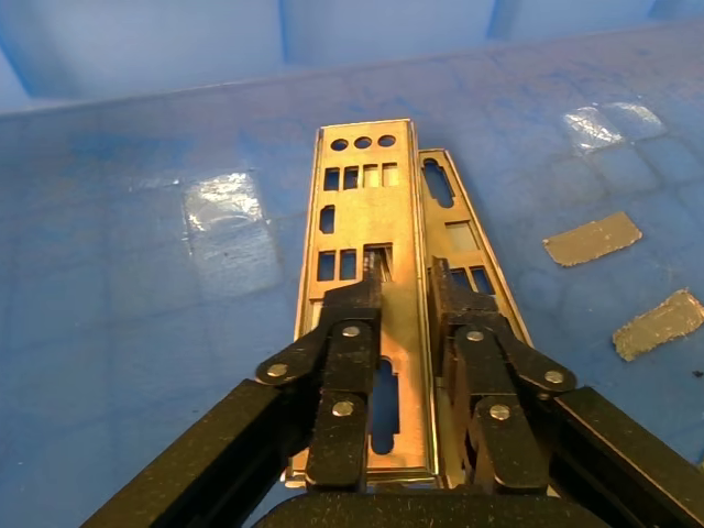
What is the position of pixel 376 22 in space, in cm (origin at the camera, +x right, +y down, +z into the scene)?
(1.4, -13.3, 26.4)

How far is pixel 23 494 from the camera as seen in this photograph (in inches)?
5.71

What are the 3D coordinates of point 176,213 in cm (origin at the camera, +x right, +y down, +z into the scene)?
(-7.4, -2.1, 20.9)

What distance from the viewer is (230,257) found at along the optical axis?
0.641 feet

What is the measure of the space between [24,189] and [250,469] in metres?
0.187

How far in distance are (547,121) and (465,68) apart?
2.37 inches

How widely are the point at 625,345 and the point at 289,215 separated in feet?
0.471

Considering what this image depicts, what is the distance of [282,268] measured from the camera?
19.2cm

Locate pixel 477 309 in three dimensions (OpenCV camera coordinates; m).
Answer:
(0.036, 0.013, 0.134)

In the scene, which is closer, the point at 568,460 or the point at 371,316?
the point at 568,460

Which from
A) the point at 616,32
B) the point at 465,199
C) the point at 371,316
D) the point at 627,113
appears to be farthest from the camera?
the point at 616,32

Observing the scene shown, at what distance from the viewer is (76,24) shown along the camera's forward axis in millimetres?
224

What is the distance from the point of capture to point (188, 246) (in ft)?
0.650

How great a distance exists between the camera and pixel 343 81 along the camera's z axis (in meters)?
0.266

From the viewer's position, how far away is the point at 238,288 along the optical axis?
7.34 inches

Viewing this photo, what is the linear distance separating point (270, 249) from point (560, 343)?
0.390 feet

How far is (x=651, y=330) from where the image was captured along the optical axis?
0.176 m

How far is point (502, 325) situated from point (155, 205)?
15.7 centimetres

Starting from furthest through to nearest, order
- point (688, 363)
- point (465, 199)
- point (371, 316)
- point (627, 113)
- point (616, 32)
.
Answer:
1. point (616, 32)
2. point (627, 113)
3. point (465, 199)
4. point (688, 363)
5. point (371, 316)

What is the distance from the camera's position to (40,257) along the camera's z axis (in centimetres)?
19.5

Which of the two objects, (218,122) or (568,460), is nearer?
(568,460)

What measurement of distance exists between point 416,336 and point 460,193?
8.4 cm
